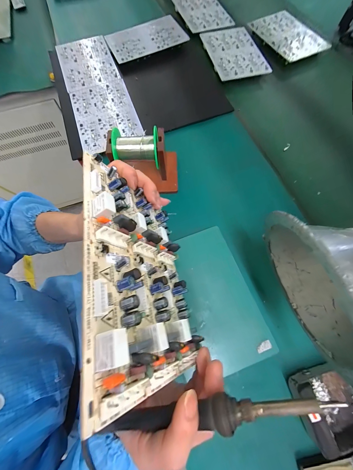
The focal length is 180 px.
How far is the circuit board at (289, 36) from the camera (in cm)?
51.2
